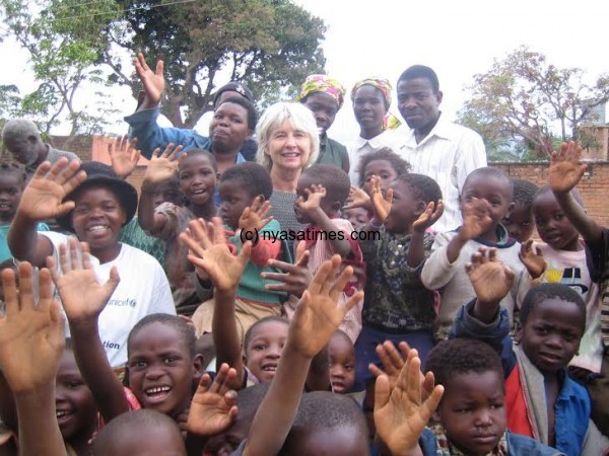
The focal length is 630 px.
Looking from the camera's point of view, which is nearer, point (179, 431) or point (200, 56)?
point (179, 431)

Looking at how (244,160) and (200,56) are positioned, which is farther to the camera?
(200,56)

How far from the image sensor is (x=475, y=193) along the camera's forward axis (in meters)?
3.42

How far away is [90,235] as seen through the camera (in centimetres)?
320

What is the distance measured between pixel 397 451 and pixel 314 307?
1.72 feet

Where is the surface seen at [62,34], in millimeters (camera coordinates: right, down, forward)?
(-6092, -4866, 15891)

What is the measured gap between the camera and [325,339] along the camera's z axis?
184cm

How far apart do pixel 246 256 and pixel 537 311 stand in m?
1.40

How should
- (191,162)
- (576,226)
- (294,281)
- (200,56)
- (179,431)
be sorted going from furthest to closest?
(200,56) > (191,162) > (576,226) > (294,281) > (179,431)

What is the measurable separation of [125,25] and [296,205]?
58.9 feet

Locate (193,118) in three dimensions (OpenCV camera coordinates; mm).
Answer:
(-3716, -3682, 21109)

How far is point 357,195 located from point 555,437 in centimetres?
169

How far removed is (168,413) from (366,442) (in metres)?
0.84

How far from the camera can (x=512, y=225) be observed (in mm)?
3951

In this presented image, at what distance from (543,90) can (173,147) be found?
68.5 feet

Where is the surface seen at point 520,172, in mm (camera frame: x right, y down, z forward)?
(4870, -1249, 14258)

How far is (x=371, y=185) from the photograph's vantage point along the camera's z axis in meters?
3.41

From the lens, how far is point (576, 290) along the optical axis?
3.15 metres

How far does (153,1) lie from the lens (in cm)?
1964

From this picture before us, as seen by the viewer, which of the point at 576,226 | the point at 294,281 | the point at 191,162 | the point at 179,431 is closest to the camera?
the point at 179,431

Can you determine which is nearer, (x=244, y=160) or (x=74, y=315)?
(x=74, y=315)

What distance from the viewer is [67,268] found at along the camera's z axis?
221cm

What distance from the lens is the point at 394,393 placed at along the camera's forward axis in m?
1.97
